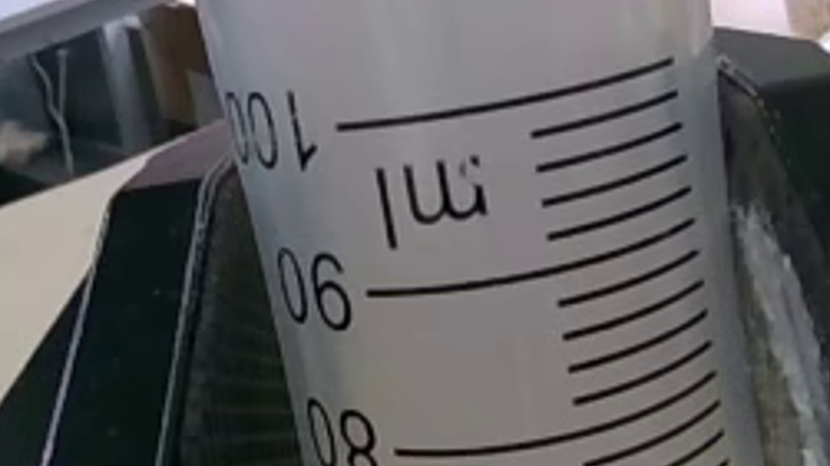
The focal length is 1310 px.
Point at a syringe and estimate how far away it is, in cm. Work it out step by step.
Pixel: (471, 269)
Edges: (233, 140), (712, 37)
Span in pixels = sqrt((712 - 233)^2 + (140 - 37)^2) = 490 px
Real span: about 3.1 cm
Depth = focal length * real span / span in pixels = 1310 * 3.1 / 490 = 8.3 cm
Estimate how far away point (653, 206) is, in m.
0.078
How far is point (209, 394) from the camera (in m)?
0.071
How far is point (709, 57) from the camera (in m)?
0.084
